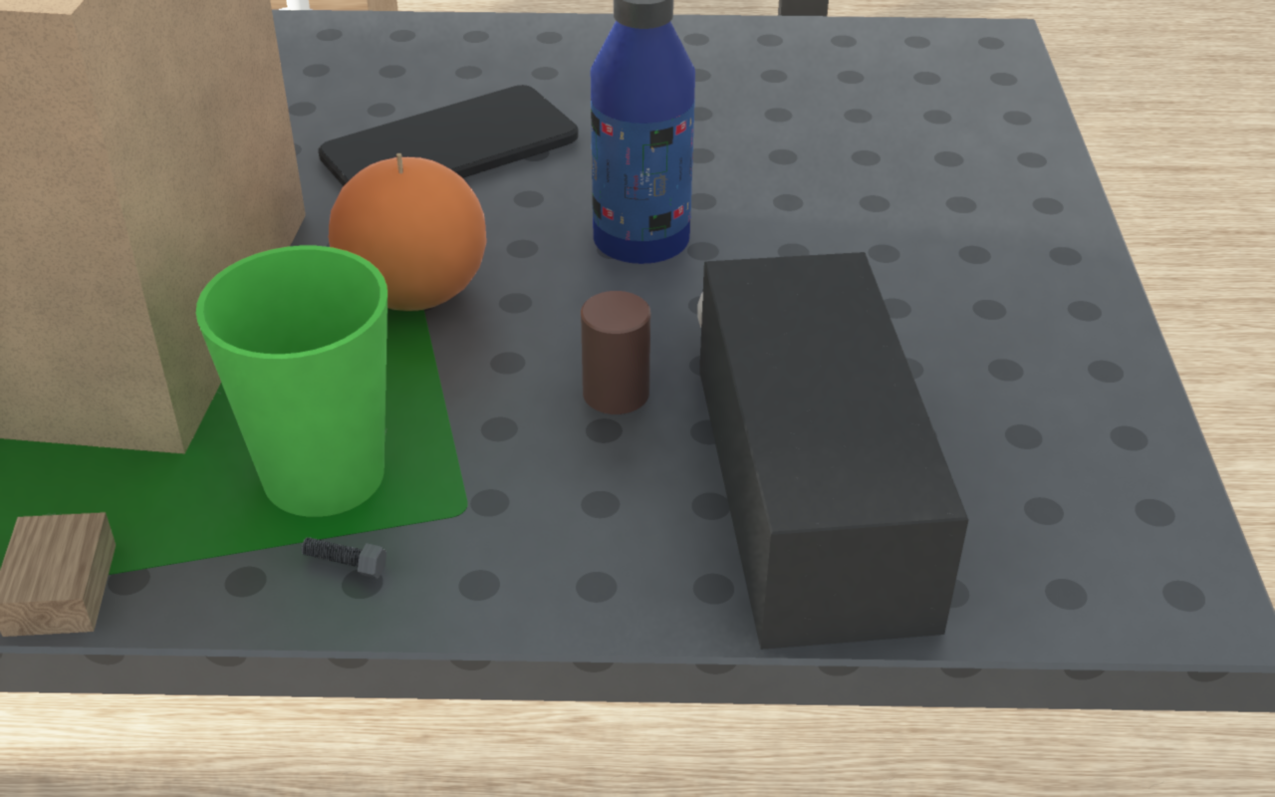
> i need the depth for the box at <826, 453>
Reply in plain English.
The depth is 59.8 centimeters.
> How far is the spot at pixel <308, 790> from where the picture was taken? Reply in plain English.
Around 161.3 centimeters.
> The spot at pixel <631, 192> nearer to the lens than the block at <55, 574>? Reply YES or NO.
NO
> Tell me the distance from the viewpoint to the cylinder at <616, 352>. Reply in plain English.
I'd estimate 69.3 centimeters.
> Between the spot at pixel <712, 140> and the cup at <309, 395>, which is further from where the shot was taken? Reply in plain English.
The spot at pixel <712, 140> is more distant.
> Between the cylinder at <616, 352> and the block at <55, 574>, how far is it? Reply in plain English.
About 25.9 centimeters, straight-line.
> Quick one: depth of the spot at pixel <270, 108>? Reply in plain English.
It's roughly 77.5 centimeters from the lens.
> How far away does the spot at pixel <344, 505> sit from the point where this was shot? Reply in plain English.
Depth: 66.4 centimeters.
